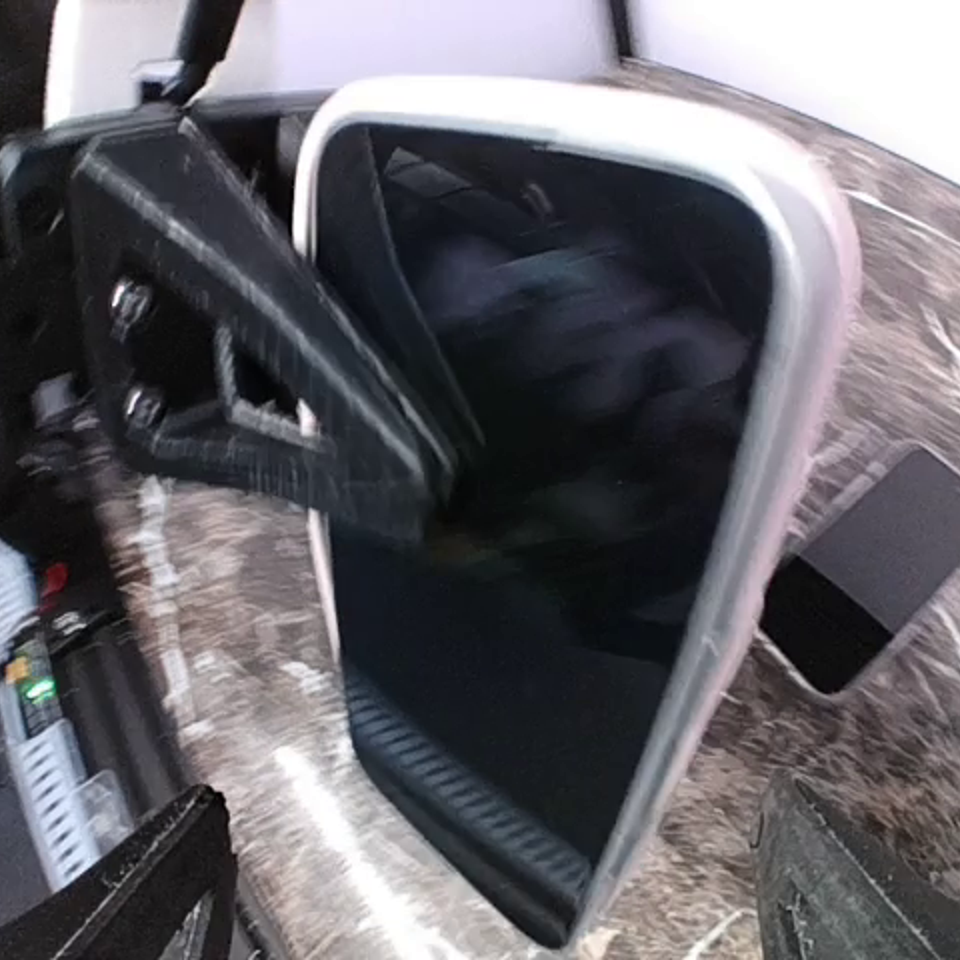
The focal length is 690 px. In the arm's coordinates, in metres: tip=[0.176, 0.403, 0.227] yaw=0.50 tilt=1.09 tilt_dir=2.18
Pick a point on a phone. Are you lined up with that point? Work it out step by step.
Phone: at (847, 595)
Where the gripper would land if lowered straight down: (600, 882)
Offset right in the image ≈ 0.130 m
Offset up in the image ≈ 0.117 m
Image right, in the arm's axes = (cos(yaw), sin(yaw)) = (cos(0.50), sin(0.50)) = (0.878, 0.479)
Image up, in the arm's axes = (-sin(yaw), cos(yaw)) = (-0.479, 0.878)
Move = offset right × image right + offset up × image up = 0.130 × (0.878, 0.479) + 0.117 × (-0.479, 0.878) = (0.058, 0.165) m
Target = tip + move = (0.176, 0.403) + (0.058, 0.165) = (0.234, 0.568) m
Length of the move = √(0.058² + 0.165²) = 0.175 m
Lined up (within 0.02 m)? 0.175 ≥ 0.02, so no
